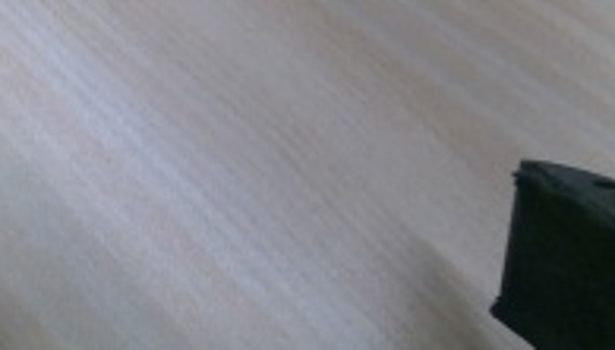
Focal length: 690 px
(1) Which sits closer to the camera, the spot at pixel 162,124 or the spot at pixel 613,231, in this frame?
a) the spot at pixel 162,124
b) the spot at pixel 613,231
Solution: b
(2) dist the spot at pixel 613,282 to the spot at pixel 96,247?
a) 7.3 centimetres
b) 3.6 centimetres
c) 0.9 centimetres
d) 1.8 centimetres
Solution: a
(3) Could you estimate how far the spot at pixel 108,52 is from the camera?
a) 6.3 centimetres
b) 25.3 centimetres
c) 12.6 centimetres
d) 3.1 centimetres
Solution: c
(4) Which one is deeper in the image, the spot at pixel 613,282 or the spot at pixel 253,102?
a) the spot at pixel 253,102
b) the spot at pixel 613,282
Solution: a
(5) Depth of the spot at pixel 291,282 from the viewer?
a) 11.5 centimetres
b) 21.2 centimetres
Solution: a
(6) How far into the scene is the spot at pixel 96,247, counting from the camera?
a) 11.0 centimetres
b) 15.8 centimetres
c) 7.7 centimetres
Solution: a
